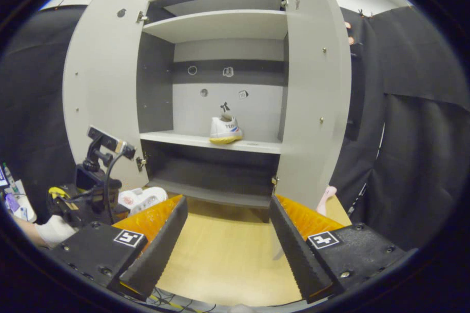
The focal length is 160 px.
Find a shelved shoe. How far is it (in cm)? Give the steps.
Location: (226, 130)
Edge pixels: (210, 134), (237, 124)
Size in the image = √((237 − 210)² + (134 − 124)²) = 29 px
Actual size ≈ 8.4 cm
Distance from the camera = focal length × actual size / size in the image = 160 × 8.4 / 29 = 46.3 cm
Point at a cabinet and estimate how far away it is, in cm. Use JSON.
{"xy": [216, 23], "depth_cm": 43.5}
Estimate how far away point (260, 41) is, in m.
0.58
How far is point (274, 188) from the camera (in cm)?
43.4
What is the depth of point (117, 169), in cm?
40.0
